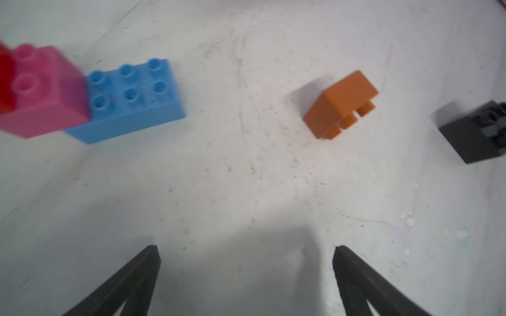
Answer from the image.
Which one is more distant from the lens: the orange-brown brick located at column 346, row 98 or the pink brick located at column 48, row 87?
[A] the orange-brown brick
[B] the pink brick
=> [A] the orange-brown brick
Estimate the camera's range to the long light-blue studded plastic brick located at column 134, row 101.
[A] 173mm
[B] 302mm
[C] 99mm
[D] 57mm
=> [C] 99mm
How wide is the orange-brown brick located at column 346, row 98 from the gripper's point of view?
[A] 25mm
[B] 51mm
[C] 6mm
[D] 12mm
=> [A] 25mm
